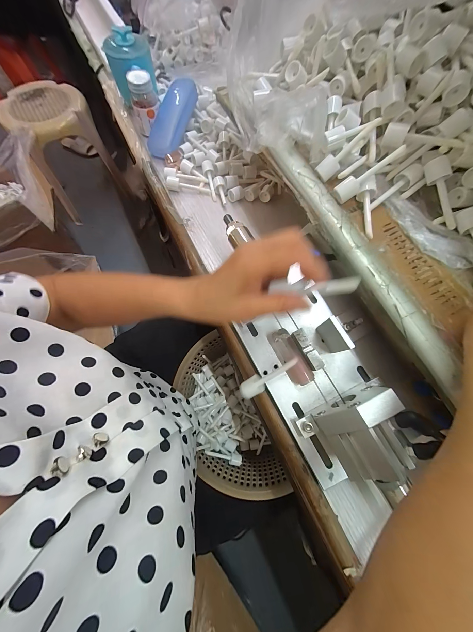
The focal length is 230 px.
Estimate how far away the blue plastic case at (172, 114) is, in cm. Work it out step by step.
Edge pixels: (188, 78), (157, 158)
True size: about 16.2 cm
Size in pixels = sqrt((188 - 157)^2 + (158 - 78)^2) = 86 px
Depth = focal length * true size / size in pixels = 230 * 16.2 / 86 = 43.3 cm
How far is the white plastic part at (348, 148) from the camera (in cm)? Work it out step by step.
Edge pixels: (320, 177), (380, 117)
True size: about 9.8 cm
Size in pixels = sqrt((380 - 320)^2 + (177 - 117)^2) = 85 px
Depth = focal length * true size / size in pixels = 230 * 9.8 / 85 = 26.5 cm
